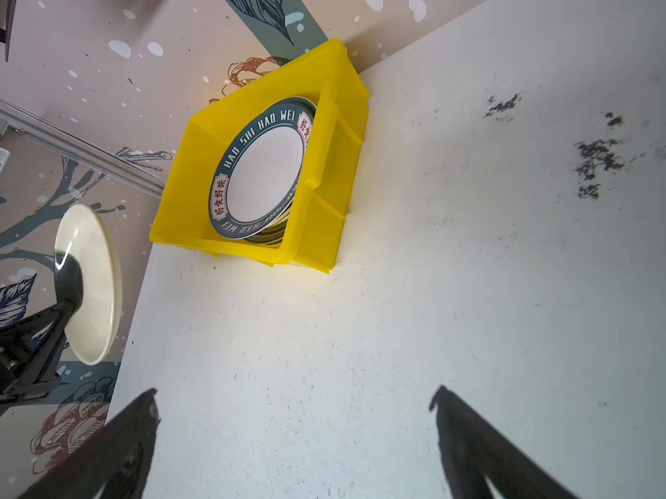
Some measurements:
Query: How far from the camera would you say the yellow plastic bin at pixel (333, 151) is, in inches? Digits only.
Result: 12.4
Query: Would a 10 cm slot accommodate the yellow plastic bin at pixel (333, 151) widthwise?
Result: no
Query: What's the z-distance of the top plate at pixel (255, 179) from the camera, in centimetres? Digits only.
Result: 37.4
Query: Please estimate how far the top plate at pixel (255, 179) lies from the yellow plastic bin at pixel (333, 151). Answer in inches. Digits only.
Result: 4.5
